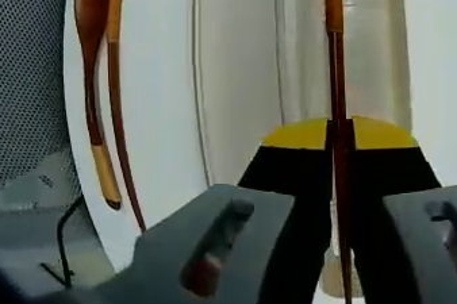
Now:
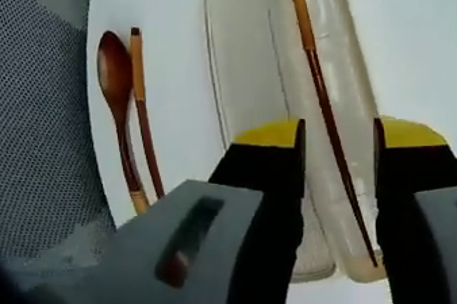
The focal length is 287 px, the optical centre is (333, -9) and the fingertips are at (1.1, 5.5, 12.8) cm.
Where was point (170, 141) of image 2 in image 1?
[138, 95]
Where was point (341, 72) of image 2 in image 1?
[366, 51]
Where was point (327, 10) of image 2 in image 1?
out of view
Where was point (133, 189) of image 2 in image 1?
[95, 143]
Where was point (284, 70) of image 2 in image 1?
[284, 39]
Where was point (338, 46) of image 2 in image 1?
[371, 18]
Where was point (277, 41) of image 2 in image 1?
out of view
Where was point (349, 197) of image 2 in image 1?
[335, 200]
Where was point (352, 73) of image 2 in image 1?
[385, 57]
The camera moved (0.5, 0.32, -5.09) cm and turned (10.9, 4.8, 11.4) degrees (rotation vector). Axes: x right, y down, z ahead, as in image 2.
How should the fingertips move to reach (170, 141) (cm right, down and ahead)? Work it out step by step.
Same point in image 1: (138, 95)
Lens distortion: noticeable, but triangulation still works here
With the camera's turn undone = (138, 95) rotated by (-10.9, -4.8, -11.4) degrees = (111, 220)
Parallax in y = 220 - 141 = 79 px
Pixels from centre = 220 - (-9) = 229 px
Depth = (focal length × move down - pixels from centre × move ahead) / parallax = (287 × 0.32 - 229 × (-5.09)) / 79 = (91.84 - (-1165.61)) / 79 = 1257.45 / 79 = 15.9 cm
Right of the camera ≈ -11.6 cm
Down from the camera ≈ 10.7 cm
From the fingertips = (right, down, depth) - fingertips = (-11.6, 10.7, 15.9) - (1.1, 5.5, 12.8) = (-12.7, 5.2, 3.1) cm
If I closed now, would that point be between the fingertips? no
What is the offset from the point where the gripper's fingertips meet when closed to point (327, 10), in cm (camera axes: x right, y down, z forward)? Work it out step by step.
Same point in image 1: out of view, so can't triangulate
Depth by eye ≈ 20.6 cm
Right of the camera = (x - centre x) × depth / focal length = (327 - 333) × 20.6 / 287 = -0.4 cm
Down from the camera = (y - centre y) × depth / focal length = (10 - (-9)) × 20.6 / 287 = 1.4 cm
From the fingertips = (right, down, depth) - fingertips = (-0.4, 1.4, 20.6) - (1.1, 5.5, 12.8) = (-1.5, -4.1, 7.8) cm
If I closed now, would that point be between the fingertips? no
